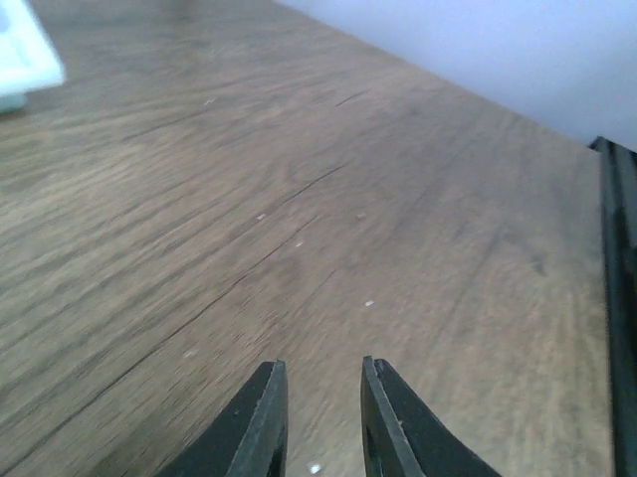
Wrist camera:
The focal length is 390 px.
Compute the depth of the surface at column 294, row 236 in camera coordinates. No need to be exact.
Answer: 21 centimetres
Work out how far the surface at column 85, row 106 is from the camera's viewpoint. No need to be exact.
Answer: 25 centimetres
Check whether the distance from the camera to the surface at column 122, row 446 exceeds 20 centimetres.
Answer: no
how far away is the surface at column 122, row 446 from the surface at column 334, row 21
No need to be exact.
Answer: 64 centimetres
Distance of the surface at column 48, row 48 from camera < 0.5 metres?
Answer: yes
